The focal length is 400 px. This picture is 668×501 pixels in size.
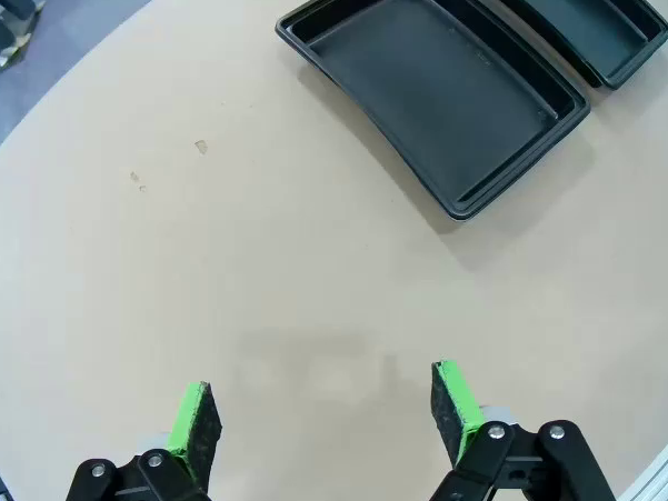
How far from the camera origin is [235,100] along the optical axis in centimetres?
28.1

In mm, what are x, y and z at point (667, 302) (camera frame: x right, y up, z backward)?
(255, -38, -229)

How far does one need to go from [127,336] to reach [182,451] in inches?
7.43

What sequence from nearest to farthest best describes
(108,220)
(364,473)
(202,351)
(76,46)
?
1. (364,473)
2. (202,351)
3. (108,220)
4. (76,46)

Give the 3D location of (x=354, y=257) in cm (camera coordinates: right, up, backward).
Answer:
(1.3, -0.4, -25.4)

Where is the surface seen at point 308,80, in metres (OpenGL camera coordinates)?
(-0.019, 0.125, -0.279)

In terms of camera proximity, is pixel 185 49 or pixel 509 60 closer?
pixel 509 60

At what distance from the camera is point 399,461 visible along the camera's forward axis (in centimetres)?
22.9

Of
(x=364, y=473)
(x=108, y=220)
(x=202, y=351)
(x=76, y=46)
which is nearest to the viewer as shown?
(x=364, y=473)

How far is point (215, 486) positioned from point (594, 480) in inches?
9.57

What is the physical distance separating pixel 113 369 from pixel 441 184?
0.265 meters

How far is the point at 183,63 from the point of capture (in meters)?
0.292

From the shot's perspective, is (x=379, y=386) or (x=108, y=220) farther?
(x=108, y=220)

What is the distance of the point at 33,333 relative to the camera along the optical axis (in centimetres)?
26.4

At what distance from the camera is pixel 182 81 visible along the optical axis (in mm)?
289

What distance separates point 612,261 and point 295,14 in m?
0.287

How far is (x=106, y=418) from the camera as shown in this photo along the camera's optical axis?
0.247 m

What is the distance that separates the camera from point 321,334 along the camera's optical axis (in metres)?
0.247

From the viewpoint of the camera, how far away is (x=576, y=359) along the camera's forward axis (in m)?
0.230

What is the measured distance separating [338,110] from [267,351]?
0.171 m

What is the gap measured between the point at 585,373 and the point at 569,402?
2.2 cm

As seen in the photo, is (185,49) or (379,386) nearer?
(379,386)

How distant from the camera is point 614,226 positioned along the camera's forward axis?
9.57 inches
